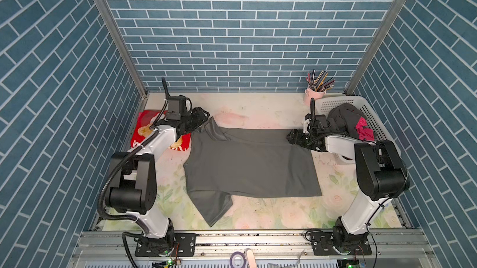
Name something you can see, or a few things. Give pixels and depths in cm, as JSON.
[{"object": "grey t shirt", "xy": [222, 166], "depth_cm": 94.6}]
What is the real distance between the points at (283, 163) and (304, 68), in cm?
52.3
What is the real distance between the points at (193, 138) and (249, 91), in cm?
43.6
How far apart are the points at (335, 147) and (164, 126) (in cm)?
53.9
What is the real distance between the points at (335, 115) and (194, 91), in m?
0.776
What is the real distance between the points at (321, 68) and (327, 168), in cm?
52.3
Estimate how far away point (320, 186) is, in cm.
88.7
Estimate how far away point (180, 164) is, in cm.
95.1
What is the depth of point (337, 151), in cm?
67.5
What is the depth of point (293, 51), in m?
1.060
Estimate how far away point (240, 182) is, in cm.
89.6
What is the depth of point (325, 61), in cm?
111.8
